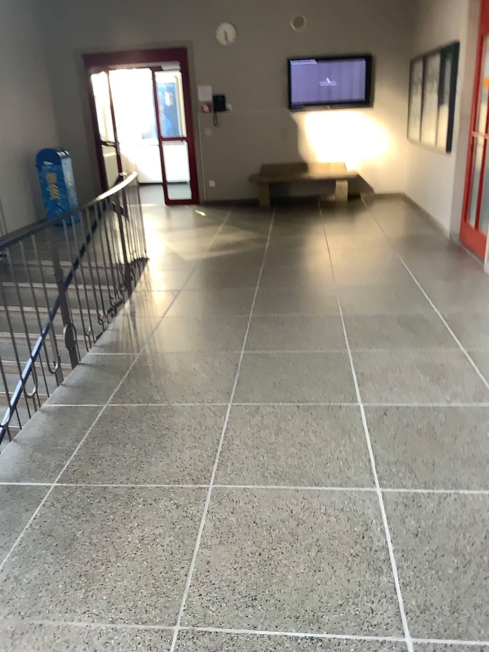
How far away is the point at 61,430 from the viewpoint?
2.76m

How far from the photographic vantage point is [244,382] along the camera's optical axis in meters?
3.15

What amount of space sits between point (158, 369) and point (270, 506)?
1.44 metres

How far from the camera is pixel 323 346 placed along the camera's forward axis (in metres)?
3.55

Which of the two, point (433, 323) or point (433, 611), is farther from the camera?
point (433, 323)

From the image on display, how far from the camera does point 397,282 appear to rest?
467 cm

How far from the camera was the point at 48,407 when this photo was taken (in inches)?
117

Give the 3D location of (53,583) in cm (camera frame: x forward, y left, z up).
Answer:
(186, 66, -88)

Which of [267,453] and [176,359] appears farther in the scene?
[176,359]

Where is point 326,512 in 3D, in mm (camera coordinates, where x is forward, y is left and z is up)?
(2107, -312, -727)

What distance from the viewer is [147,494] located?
2270 mm

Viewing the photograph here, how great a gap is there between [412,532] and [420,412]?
33.3 inches

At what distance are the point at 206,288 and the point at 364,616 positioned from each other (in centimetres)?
345

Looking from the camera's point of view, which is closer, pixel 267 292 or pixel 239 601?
pixel 239 601

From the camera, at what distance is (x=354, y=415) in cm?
275

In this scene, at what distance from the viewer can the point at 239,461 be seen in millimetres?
2447

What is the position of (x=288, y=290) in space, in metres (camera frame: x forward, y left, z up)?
(4.64, -0.36, 0.29)

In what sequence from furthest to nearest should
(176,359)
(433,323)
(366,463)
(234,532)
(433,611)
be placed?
(433,323) > (176,359) > (366,463) > (234,532) > (433,611)

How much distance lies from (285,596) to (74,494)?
40.2 inches

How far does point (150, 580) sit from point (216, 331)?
7.23 feet

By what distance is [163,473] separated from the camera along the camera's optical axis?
7.86ft

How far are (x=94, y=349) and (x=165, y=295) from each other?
1.13 meters

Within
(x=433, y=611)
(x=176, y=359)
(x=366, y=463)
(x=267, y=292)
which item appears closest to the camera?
(x=433, y=611)
